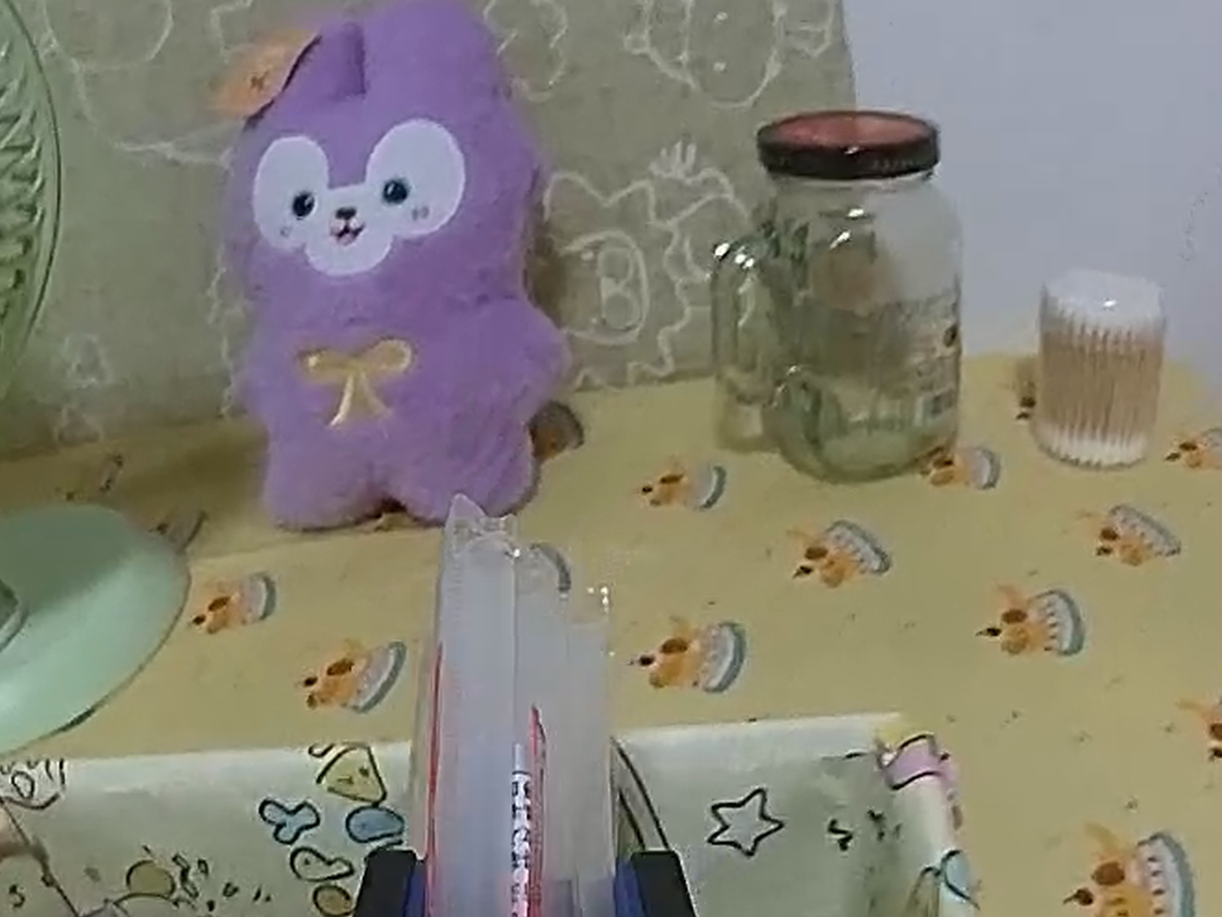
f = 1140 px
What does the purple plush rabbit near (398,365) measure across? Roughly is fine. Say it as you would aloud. Twelve centimetres
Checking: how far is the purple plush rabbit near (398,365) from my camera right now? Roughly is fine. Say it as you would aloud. Forty-four centimetres
